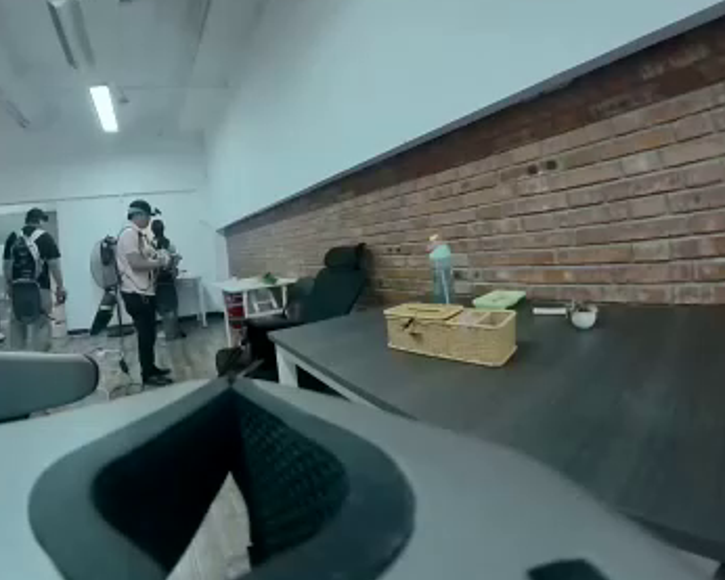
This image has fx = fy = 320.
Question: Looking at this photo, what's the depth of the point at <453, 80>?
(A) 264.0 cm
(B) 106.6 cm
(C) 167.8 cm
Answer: (B) 106.6 cm

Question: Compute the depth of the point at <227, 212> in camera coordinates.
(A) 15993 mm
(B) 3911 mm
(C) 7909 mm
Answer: (B) 3911 mm

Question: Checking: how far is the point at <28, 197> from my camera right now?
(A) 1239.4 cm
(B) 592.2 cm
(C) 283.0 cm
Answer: (C) 283.0 cm

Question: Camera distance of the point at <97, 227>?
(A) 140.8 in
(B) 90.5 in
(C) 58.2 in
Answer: (A) 140.8 in

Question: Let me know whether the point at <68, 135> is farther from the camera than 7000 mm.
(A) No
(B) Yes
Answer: (A) No

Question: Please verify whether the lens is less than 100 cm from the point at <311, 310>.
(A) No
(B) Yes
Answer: (A) No

